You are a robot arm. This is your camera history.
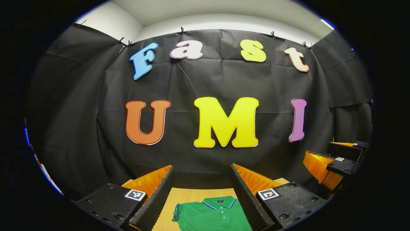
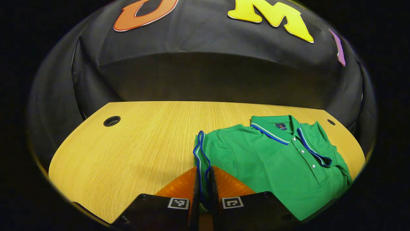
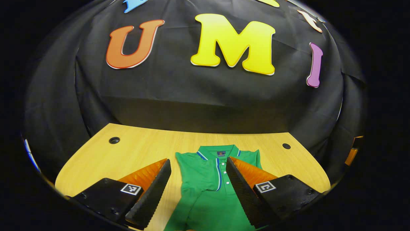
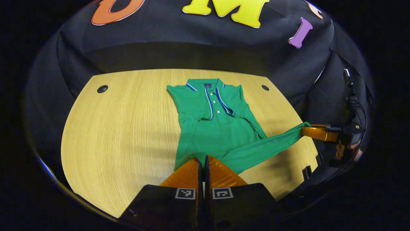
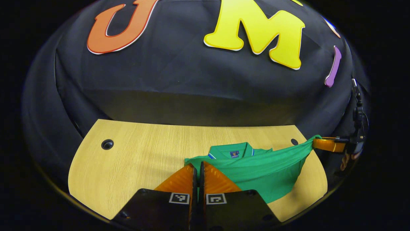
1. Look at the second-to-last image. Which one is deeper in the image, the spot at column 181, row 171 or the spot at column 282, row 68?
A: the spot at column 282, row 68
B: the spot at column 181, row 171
A
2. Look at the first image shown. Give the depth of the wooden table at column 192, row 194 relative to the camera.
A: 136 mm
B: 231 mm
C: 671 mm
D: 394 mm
D
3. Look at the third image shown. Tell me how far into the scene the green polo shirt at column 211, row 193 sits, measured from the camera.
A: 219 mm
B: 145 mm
A
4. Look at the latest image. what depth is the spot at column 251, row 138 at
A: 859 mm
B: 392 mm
B
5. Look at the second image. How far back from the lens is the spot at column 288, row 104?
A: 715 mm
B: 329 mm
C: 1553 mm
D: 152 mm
B
